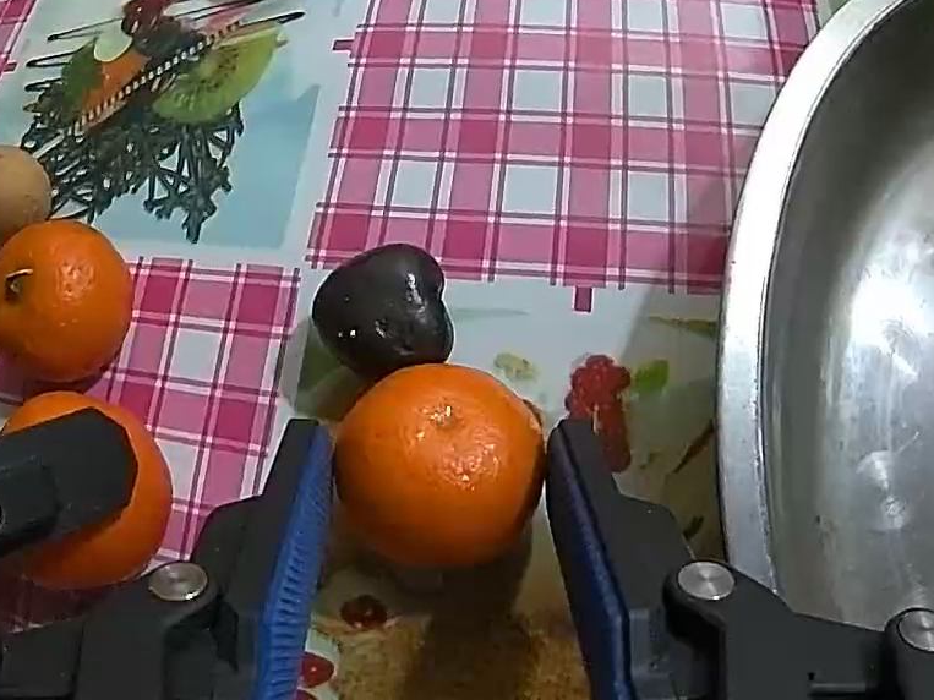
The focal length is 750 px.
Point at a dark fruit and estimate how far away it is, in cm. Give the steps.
Pixel: (381, 309)
Endpoints: (317, 331), (443, 295)
Apparent span = √((443 − 317)² + (331 − 295)²) = 131 px
Real span ≈ 2.5 cm
Depth = focal length × real span / apparent span = 750 × 2.5 / 131 = 14.3 cm
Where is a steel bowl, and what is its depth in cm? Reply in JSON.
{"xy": [864, 192], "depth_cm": 14.2}
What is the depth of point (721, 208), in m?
0.156
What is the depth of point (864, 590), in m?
0.117
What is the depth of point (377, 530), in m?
0.117
